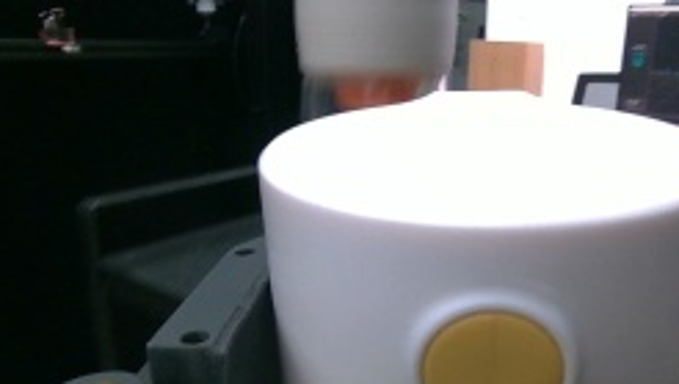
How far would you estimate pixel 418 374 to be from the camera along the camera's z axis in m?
0.061

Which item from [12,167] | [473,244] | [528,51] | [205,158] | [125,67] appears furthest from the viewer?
[528,51]

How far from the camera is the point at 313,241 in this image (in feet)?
0.213

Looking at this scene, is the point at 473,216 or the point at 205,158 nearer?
the point at 473,216

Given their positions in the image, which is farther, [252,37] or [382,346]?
[252,37]

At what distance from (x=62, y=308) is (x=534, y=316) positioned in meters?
1.480

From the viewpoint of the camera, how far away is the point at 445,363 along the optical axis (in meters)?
0.059

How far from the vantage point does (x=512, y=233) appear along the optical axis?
0.179 feet

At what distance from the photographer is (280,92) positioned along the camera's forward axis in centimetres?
165.8

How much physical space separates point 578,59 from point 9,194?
3.059 meters

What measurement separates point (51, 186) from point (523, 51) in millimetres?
3028

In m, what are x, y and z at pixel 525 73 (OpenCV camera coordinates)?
(1.147, -0.727, 3.618)

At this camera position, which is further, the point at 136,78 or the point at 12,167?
the point at 136,78

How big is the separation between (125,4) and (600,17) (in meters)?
2.718

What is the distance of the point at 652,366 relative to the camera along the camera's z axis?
0.061m

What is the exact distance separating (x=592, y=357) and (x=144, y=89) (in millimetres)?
1507

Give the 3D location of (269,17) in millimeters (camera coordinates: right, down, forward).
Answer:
(-170, -439, 1599)

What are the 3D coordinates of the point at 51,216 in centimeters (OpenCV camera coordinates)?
(-59.1, 5.5, 133.6)

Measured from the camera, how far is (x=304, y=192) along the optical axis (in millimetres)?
65

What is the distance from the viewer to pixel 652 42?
157.6 centimetres

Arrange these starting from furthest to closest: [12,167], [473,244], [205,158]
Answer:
1. [205,158]
2. [12,167]
3. [473,244]

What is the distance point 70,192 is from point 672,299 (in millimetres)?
1432

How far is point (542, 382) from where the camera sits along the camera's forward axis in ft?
0.189
